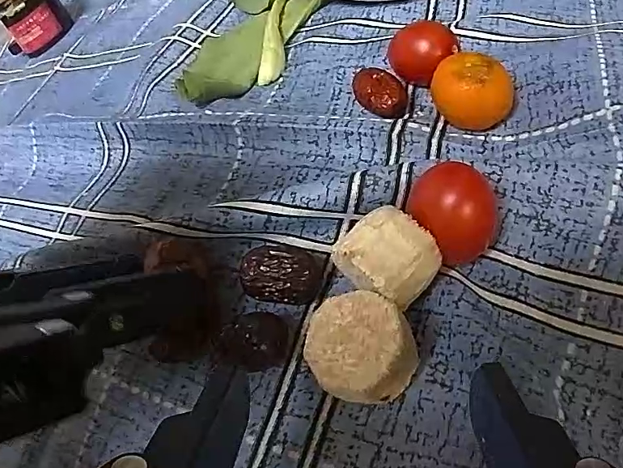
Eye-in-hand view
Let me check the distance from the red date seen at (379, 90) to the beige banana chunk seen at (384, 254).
approximately 3.5 inches
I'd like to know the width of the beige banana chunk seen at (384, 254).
approximately 1.1 inches
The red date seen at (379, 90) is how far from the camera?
approximately 7.8 inches
